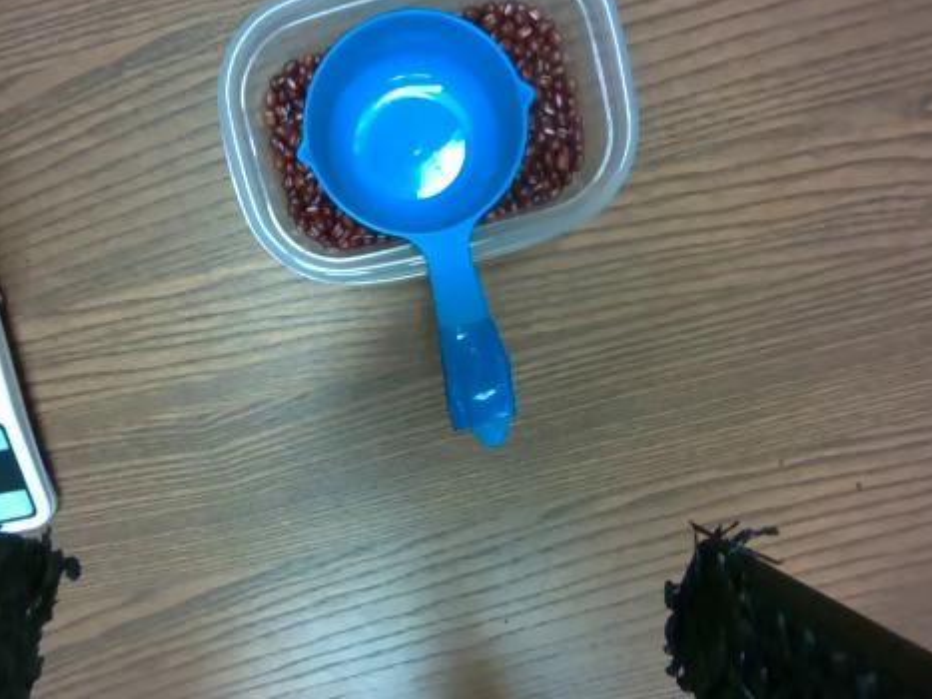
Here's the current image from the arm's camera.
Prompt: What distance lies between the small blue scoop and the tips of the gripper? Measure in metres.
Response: 0.245 meters

